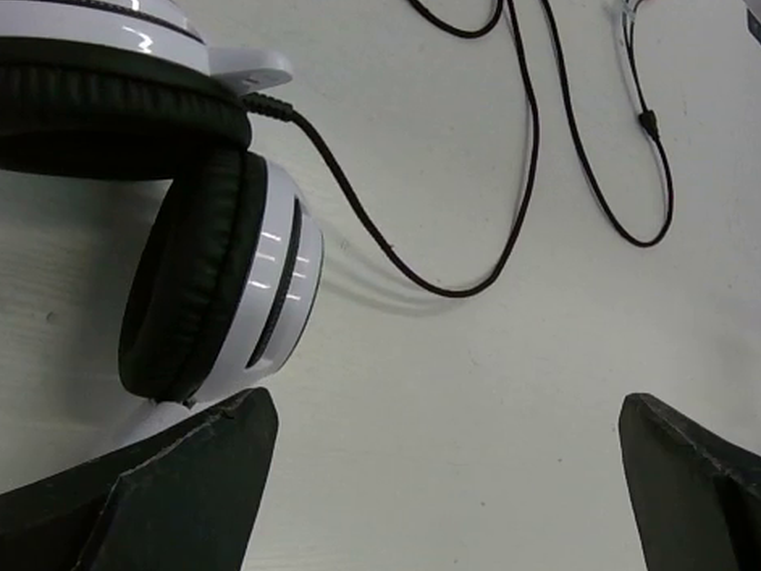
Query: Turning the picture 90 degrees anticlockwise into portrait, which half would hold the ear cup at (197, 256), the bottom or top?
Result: Bottom
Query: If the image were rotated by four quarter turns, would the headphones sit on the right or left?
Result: Left
